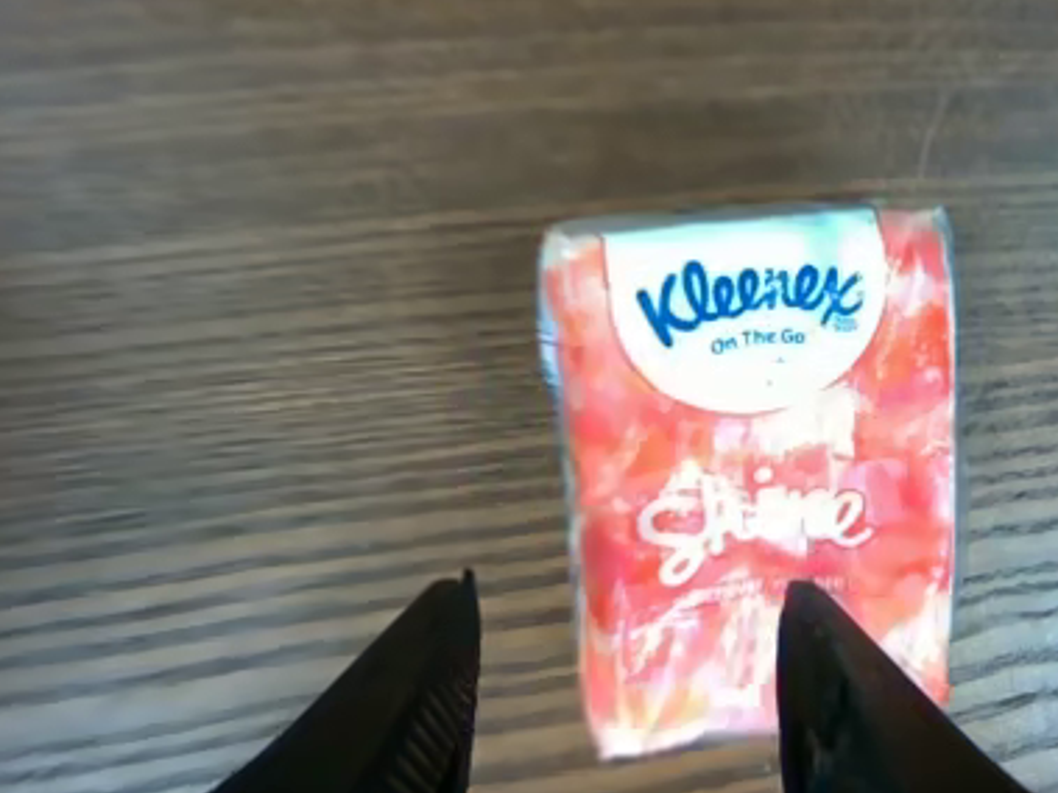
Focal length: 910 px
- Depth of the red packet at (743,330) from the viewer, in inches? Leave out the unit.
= 4.6
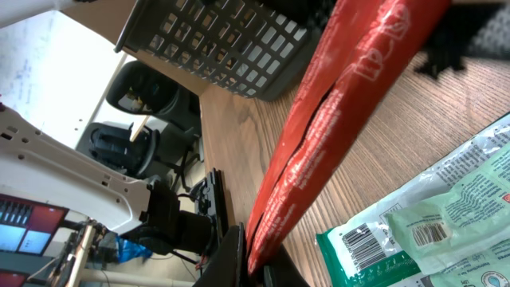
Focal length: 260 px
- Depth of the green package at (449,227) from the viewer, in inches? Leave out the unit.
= 7.5
